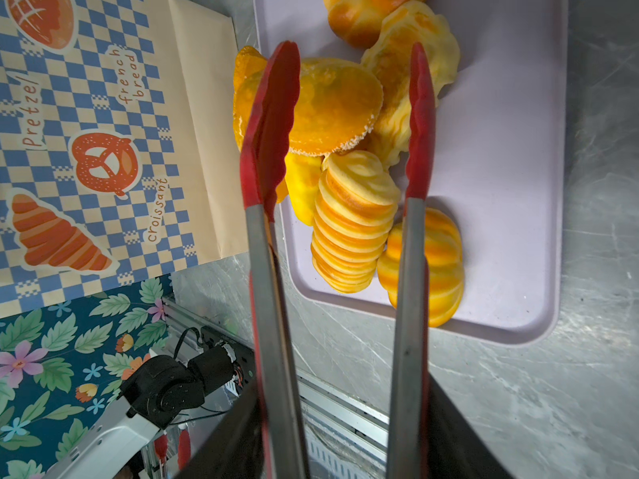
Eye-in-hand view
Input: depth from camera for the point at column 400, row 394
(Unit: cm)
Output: about 6.7 cm
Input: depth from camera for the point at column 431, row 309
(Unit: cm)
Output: about 19.7 cm
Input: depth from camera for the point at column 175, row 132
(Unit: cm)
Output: about 30.9 cm
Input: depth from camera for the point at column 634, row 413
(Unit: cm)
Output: about 15.9 cm
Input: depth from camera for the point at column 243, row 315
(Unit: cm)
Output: about 46.8 cm
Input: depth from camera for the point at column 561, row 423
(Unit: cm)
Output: about 18.8 cm
